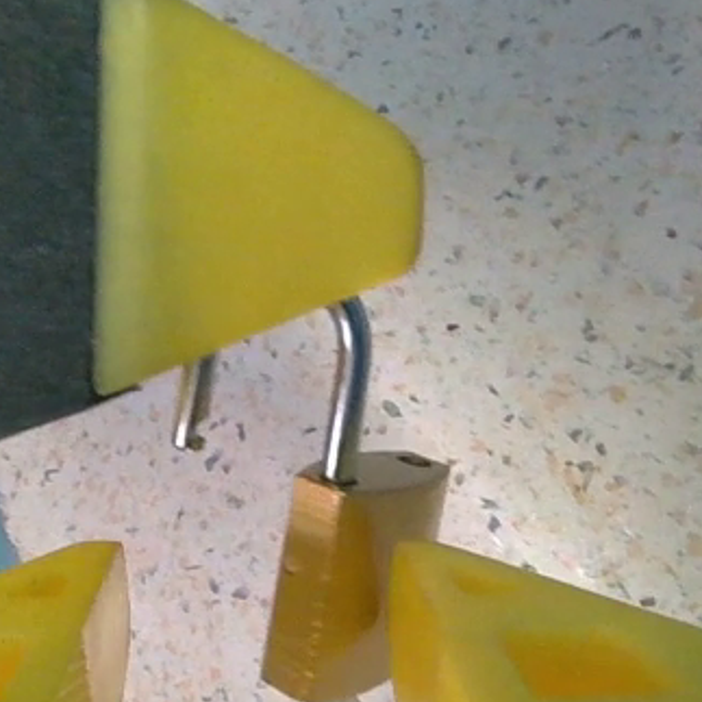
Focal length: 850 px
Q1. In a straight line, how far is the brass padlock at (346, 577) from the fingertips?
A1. about 1.2 centimeters

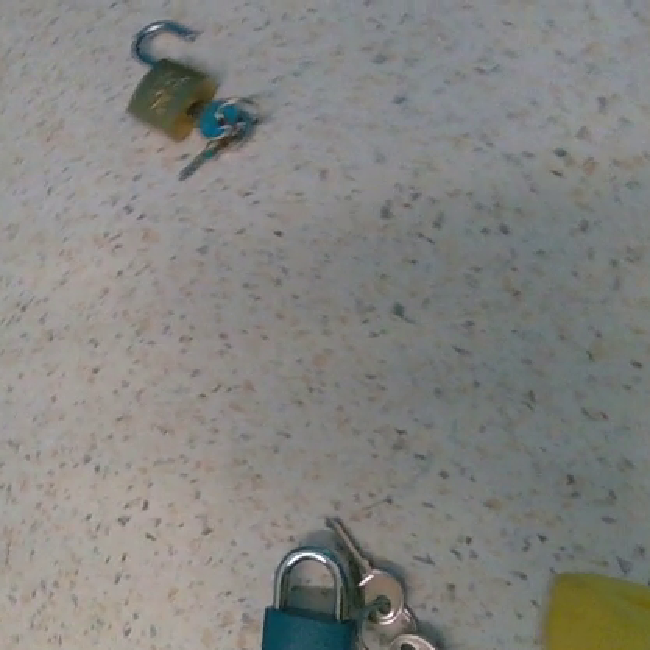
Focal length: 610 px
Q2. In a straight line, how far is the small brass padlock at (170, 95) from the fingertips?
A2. about 18.5 centimeters

